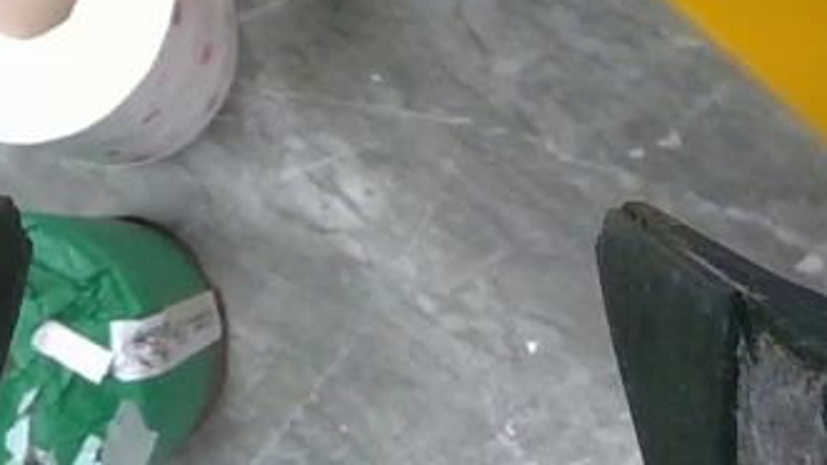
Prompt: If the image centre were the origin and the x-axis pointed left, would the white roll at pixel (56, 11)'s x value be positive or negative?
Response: positive

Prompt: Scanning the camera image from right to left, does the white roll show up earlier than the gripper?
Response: no

